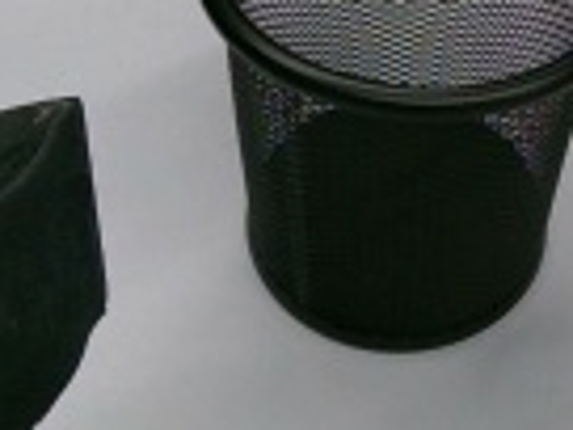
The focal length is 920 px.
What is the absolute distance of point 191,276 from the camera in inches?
10.12

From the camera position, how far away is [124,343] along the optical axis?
24.7 cm

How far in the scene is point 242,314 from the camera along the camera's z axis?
24.9cm

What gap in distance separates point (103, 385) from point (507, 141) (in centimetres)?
12.1

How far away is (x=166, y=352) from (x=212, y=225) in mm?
39

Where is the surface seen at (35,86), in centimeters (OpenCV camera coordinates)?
(-7.5, -4.0, 30.1)

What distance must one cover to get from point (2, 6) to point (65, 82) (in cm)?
4.4

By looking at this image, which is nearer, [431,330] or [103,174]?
[431,330]

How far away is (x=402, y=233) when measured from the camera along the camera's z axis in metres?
0.20

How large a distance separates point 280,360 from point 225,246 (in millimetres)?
39

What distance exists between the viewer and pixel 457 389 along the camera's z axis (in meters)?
0.23

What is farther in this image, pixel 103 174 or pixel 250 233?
pixel 103 174

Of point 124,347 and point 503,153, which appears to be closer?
point 503,153

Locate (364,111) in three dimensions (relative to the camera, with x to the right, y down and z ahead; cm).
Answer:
(1.4, -1.8, 16.3)

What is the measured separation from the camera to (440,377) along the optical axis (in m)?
0.23

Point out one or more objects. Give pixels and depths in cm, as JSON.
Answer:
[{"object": "cup", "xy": [402, 158], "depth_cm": 17.7}]

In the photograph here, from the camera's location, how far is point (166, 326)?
9.78 inches

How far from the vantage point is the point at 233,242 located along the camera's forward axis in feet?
0.86
